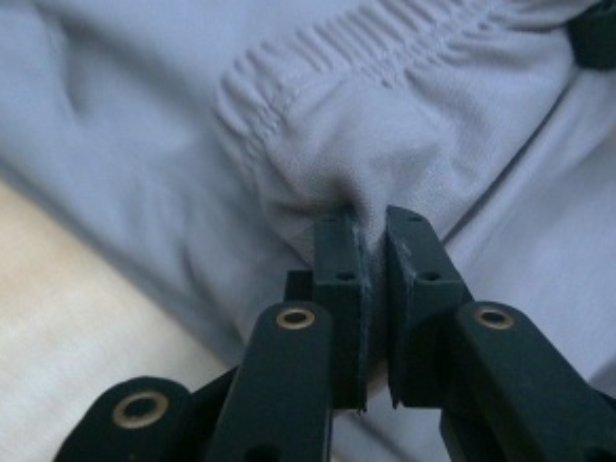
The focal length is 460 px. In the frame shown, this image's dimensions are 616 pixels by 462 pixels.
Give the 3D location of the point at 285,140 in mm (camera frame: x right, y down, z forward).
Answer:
(-5, -20, 101)

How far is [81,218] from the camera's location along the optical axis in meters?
0.142

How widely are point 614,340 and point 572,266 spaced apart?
0.029 metres

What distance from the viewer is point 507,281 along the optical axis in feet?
0.516

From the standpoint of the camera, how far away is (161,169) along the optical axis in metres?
0.151

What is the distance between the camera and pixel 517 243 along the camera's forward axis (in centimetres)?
16.5

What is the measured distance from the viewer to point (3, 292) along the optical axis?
144mm

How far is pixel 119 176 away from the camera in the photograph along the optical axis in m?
0.147

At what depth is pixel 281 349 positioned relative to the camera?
0.064 metres

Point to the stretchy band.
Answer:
[374,43]

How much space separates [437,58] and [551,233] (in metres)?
0.082

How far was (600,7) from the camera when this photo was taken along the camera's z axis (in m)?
0.134

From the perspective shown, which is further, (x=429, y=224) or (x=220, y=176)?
(x=220, y=176)

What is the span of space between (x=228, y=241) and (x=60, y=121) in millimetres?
79

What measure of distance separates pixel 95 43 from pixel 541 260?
0.594 ft

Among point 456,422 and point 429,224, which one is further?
point 429,224

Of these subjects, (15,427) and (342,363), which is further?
(15,427)

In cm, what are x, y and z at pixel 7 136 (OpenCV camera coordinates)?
(-9.7, -3.1, 15.0)
